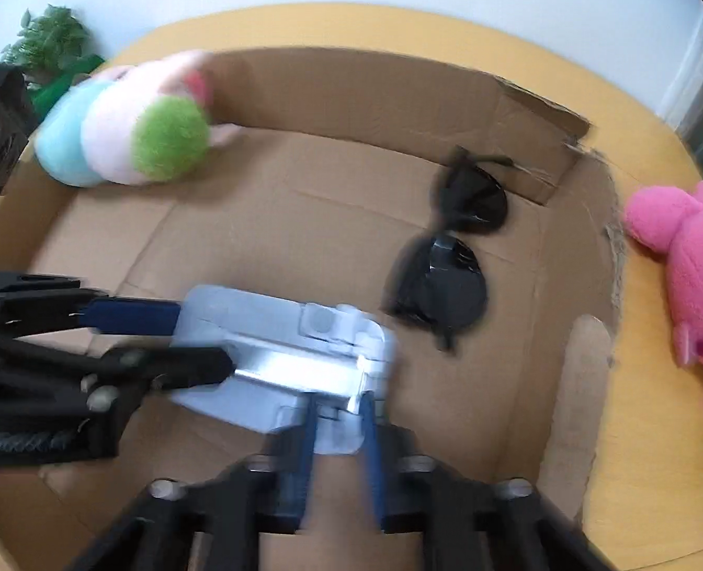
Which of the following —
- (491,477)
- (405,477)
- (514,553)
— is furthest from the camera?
(491,477)

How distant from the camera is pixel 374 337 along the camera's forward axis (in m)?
0.14

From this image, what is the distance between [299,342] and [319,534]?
0.10 meters

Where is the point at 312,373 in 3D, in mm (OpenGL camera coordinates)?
(-16, -36, -127)

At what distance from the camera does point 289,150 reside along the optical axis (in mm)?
219

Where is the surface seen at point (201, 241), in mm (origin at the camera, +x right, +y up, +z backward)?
(-95, 30, -189)

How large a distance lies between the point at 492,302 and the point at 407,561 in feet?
0.50

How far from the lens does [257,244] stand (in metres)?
0.19

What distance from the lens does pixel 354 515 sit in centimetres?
13.1

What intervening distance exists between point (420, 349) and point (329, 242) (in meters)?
0.08

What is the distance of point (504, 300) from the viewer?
0.558 ft

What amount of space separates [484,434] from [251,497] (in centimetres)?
12.6

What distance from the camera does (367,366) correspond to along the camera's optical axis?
0.13m

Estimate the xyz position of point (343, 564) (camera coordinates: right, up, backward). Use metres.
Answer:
(-0.003, -0.143, -0.119)

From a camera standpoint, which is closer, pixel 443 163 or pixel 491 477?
pixel 491 477

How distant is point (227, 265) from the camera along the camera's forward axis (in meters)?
0.18

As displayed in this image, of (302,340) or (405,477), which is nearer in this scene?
(405,477)

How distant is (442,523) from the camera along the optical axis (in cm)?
5.2

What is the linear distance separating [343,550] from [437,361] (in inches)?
4.46

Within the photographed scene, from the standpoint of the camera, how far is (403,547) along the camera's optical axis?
12.2 cm

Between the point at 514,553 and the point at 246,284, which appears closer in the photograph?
the point at 514,553

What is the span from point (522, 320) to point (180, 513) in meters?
0.18

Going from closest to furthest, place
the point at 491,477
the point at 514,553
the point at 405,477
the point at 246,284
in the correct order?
the point at 514,553 < the point at 405,477 < the point at 491,477 < the point at 246,284
